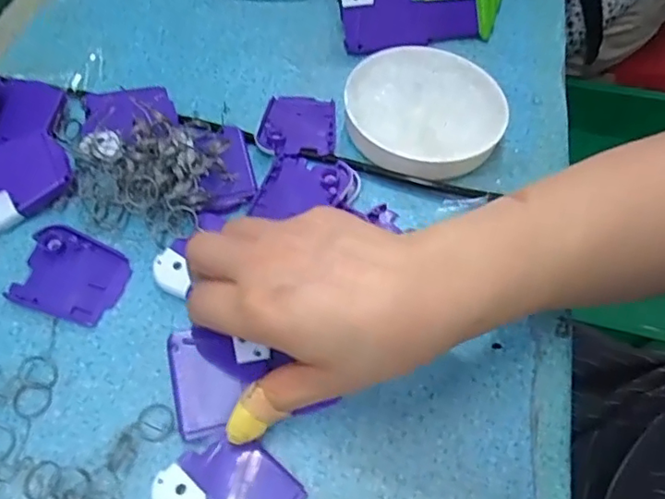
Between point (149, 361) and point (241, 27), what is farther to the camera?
point (241, 27)

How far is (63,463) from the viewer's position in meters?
0.269

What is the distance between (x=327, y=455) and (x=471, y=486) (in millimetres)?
72

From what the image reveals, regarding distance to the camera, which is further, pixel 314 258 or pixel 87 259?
pixel 87 259

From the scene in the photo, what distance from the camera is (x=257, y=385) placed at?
26.3cm

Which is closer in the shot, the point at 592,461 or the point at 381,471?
the point at 381,471

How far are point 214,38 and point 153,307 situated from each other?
22.9cm

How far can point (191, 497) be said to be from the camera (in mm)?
259

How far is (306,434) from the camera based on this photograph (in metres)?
0.288

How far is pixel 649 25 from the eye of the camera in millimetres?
760

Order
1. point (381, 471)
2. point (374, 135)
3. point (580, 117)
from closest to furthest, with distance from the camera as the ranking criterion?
point (381, 471)
point (374, 135)
point (580, 117)

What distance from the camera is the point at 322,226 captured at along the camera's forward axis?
258 mm

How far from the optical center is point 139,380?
11.63 inches

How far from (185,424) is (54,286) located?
11.6cm

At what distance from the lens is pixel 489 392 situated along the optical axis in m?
0.304

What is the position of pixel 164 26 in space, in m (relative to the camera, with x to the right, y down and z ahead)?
(-0.131, -0.174, 0.438)

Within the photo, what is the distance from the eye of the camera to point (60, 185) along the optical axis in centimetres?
33.6

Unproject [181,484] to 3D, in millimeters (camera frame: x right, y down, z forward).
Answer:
(-71, 110, 262)

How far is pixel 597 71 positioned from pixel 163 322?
766 mm

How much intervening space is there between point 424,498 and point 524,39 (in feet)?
1.184

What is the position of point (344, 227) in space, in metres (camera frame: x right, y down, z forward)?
(0.005, -0.010, 0.258)

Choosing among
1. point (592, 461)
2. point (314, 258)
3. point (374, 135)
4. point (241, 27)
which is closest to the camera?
point (314, 258)

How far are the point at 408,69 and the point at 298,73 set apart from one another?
3.30 inches
